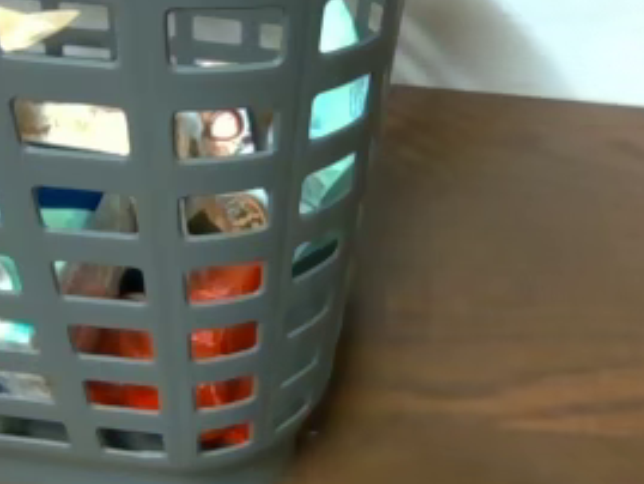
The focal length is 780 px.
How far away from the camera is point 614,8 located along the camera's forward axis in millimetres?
561

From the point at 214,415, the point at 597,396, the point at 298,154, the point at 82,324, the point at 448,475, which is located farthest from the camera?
the point at 597,396

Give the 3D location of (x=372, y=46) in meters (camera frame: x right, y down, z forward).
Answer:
(0.012, -0.046, 0.183)

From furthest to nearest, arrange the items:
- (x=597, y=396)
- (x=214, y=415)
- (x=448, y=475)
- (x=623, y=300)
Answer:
(x=623, y=300)
(x=597, y=396)
(x=448, y=475)
(x=214, y=415)

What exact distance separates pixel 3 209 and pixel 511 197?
0.346 meters

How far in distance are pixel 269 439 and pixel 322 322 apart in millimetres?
48

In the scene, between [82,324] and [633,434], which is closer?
[82,324]

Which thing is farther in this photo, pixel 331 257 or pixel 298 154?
pixel 331 257

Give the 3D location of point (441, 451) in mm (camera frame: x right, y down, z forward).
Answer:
(49, 84, 309)

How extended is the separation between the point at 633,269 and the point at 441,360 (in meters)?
0.138

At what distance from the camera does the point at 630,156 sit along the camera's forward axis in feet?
1.729

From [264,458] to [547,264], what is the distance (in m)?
0.210

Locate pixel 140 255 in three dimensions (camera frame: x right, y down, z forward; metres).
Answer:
(-0.043, 0.003, 0.192)

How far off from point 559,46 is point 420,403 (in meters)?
0.361

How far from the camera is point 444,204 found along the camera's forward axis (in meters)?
0.467

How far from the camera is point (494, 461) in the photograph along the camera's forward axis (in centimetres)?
30.6

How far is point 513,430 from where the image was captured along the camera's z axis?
319 millimetres

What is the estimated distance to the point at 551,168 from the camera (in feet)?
1.672

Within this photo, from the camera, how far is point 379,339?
1.199 feet

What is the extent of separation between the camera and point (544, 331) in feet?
1.219

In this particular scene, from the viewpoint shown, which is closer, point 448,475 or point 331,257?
point 331,257

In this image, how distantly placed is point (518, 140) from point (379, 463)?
30.9 centimetres

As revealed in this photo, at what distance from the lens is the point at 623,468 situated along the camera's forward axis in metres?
0.303
